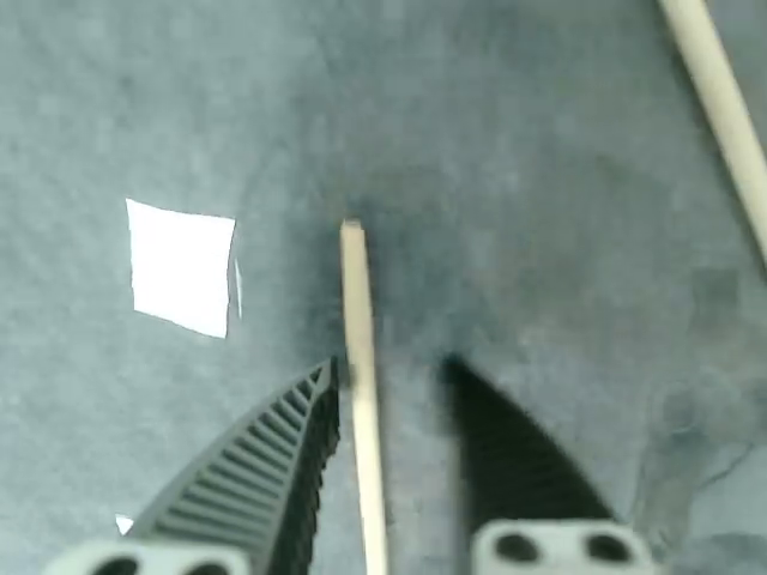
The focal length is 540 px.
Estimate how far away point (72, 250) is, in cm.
10.2
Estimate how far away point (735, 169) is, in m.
0.099
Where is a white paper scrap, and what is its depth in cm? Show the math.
Position in the image: (181, 265)
Endpoints: (131, 271), (238, 265)
Span in pixels = √((238 - 131)² + (271 - 265)²) = 107 px
Physical span ≈ 2.0 cm
Depth = focal length · physical span / span in pixels = 540 · 2.0 / 107 = 10.1 cm
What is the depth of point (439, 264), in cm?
10.5
